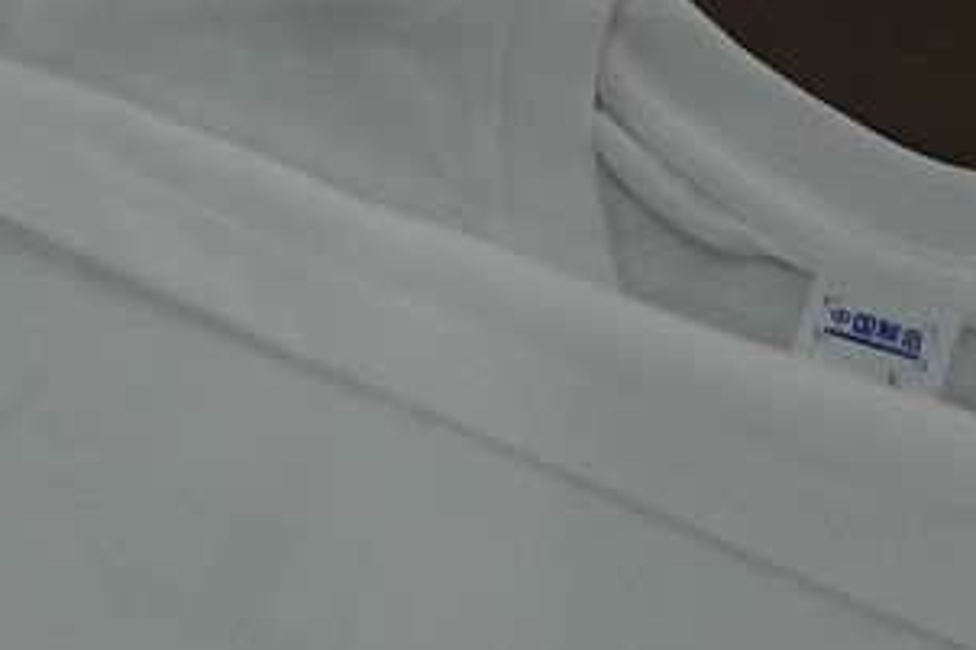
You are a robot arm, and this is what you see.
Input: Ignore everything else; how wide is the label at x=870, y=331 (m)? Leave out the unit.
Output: 0.017
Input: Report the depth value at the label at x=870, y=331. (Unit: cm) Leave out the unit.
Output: 30.7
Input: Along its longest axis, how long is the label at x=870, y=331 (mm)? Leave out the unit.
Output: 30
